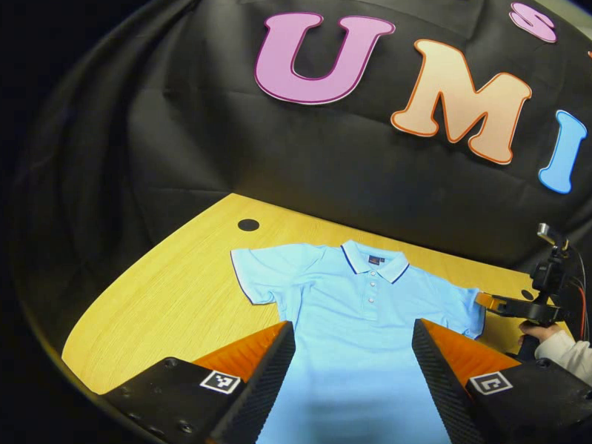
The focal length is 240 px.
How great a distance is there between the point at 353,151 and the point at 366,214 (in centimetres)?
18.9

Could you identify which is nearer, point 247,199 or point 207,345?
point 207,345

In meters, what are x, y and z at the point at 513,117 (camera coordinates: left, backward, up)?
(-0.492, -0.333, 0.305)

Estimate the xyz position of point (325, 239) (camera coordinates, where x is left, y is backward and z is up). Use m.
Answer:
(-0.070, -0.563, -0.048)

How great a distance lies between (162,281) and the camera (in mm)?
377

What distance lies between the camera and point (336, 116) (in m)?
0.50

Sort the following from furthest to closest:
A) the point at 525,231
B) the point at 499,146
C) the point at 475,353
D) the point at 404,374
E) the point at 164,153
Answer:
the point at 164,153
the point at 525,231
the point at 499,146
the point at 404,374
the point at 475,353

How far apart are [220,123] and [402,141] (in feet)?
1.60

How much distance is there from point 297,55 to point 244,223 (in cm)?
48.2

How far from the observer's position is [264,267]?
452mm

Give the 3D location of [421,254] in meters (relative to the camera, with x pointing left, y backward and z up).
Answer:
(-0.319, -0.539, -0.096)

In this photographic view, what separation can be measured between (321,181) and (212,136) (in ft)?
1.18

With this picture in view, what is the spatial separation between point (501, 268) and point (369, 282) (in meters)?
0.46

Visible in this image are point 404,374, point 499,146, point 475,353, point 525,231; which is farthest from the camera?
point 525,231

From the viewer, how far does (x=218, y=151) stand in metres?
0.64

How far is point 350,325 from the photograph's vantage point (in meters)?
0.34

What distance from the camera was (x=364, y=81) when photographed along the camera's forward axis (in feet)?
1.41

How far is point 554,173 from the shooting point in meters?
0.34

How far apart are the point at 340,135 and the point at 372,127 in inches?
3.06

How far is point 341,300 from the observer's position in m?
0.38

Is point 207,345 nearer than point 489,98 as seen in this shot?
Yes

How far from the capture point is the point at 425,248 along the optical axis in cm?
56.4

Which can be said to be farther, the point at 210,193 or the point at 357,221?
the point at 210,193
